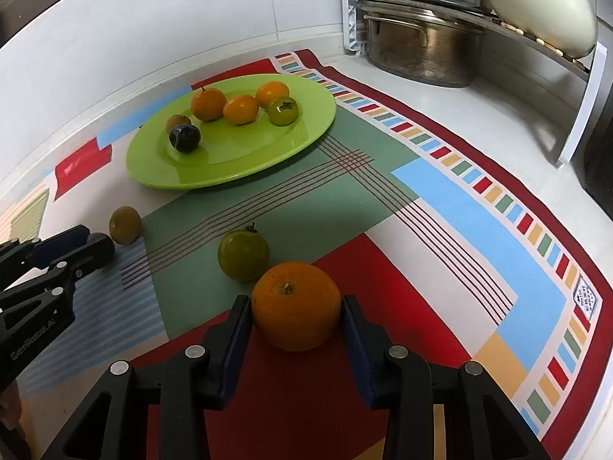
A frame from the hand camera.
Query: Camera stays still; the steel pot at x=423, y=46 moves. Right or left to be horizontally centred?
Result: left
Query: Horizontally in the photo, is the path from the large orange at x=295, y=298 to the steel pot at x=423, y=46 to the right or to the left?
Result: right
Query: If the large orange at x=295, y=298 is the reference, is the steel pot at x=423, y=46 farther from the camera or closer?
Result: farther
